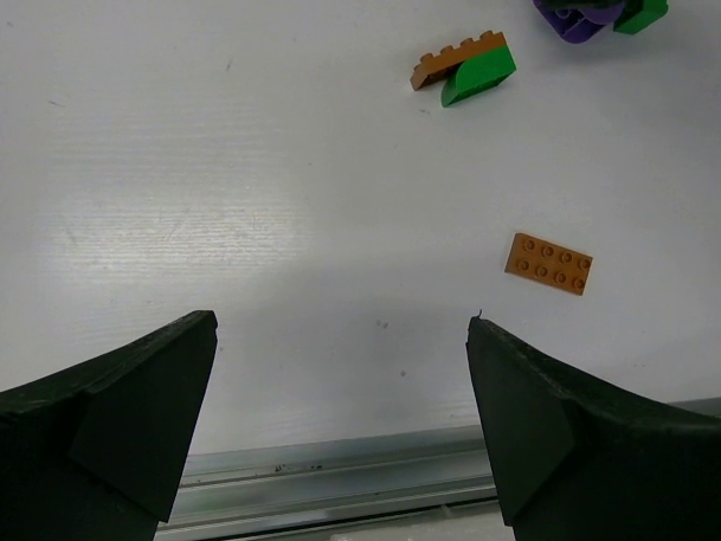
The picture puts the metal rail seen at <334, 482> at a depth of 35 cm.
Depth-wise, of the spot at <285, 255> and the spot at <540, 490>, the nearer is the spot at <540, 490>.
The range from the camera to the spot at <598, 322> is 37 cm.
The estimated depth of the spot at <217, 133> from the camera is 32 cm.
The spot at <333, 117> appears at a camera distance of 33 cm.
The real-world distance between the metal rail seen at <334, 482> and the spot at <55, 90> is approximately 34 cm.
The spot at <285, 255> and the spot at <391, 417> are 14 cm apart.
